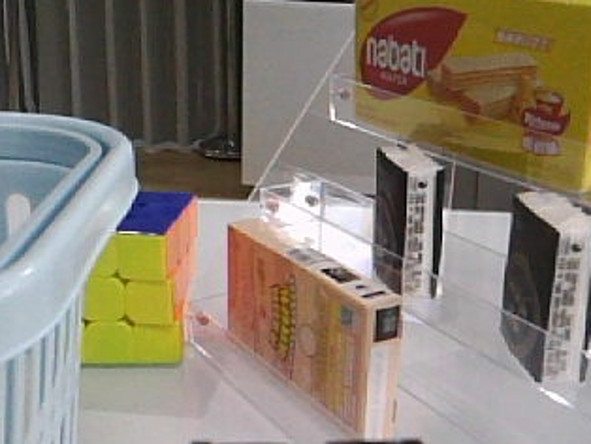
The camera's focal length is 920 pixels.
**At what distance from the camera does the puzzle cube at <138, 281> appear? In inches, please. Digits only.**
22.0

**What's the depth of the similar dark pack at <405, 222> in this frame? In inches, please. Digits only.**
19.3

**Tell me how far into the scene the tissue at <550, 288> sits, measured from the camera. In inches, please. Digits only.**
15.9

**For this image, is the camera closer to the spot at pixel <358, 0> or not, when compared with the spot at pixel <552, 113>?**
No

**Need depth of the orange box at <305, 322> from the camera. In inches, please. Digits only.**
20.5

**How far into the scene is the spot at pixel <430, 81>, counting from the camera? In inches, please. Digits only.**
21.2

